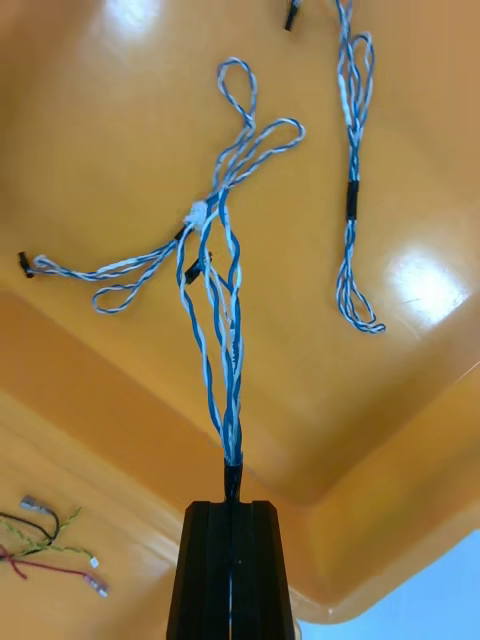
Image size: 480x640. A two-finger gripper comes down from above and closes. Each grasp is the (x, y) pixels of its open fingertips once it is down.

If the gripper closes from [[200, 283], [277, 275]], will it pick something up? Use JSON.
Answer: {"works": false, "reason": "slips"}

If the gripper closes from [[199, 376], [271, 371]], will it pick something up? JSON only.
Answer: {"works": true}

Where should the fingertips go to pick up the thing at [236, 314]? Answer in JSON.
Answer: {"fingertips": [[211, 360], [254, 354]]}

